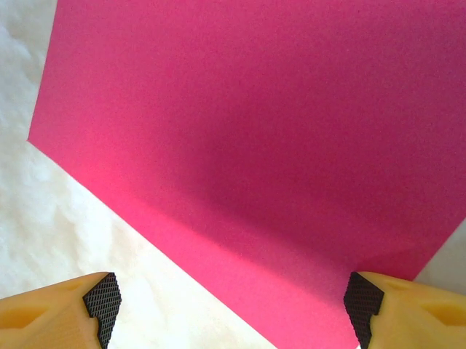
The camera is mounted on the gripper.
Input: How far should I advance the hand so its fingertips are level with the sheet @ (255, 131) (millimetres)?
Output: 30mm
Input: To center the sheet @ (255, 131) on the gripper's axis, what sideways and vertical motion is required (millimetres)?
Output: 7mm to the right, 43mm up
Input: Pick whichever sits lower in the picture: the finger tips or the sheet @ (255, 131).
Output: the finger tips
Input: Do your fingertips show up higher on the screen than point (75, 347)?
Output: yes
